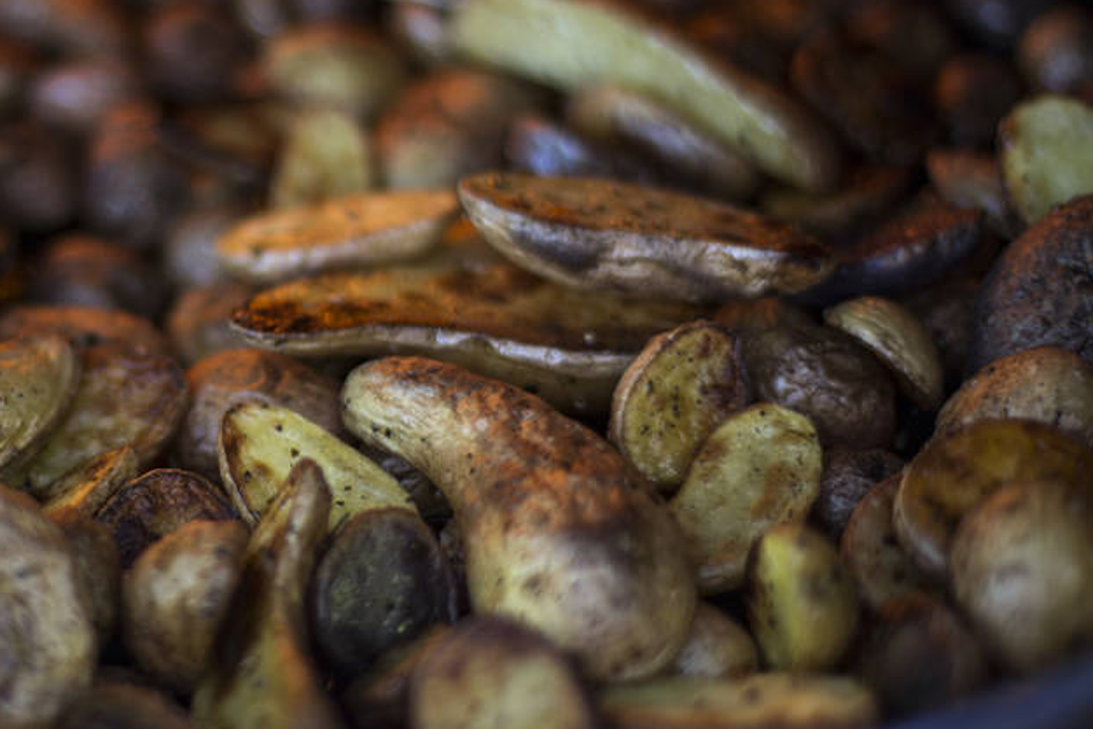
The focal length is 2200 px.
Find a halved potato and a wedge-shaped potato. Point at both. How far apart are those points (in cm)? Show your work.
Halved potato: pixel (644, 65), depth ≈ 40.5 cm
Wedge-shaped potato: pixel (467, 324), depth ≈ 35.4 cm
Gap across the image ≈ 6.0 cm
Depth gap = 40.5 − 35.4 = 5.1 cm
Total distance = √(gap across the image² + depth gap²) = √(6.0² + 5.1²) = 7.9 cm
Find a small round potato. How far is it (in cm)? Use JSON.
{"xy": [1044, 572], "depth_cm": 29.4}
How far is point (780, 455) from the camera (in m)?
0.33
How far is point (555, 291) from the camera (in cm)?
36.3
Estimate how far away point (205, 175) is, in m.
0.42
